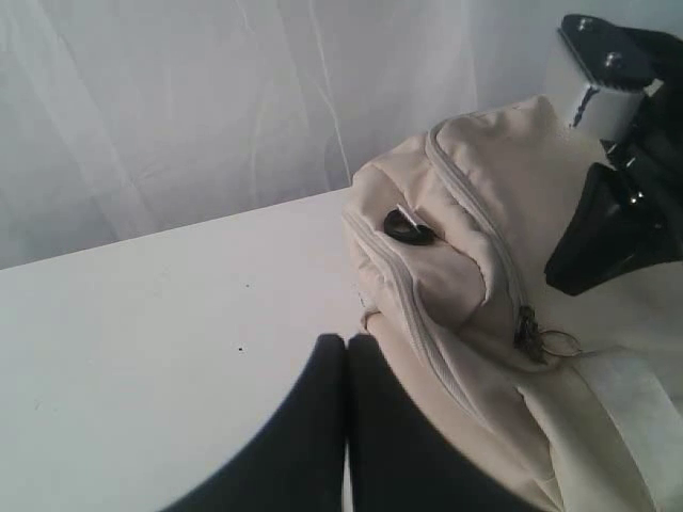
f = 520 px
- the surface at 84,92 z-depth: 0.699 meters
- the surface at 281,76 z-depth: 0.735 meters
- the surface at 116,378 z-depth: 0.517 meters
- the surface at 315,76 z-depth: 0.745 meters
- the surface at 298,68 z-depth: 0.734 meters
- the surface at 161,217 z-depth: 0.819 meters
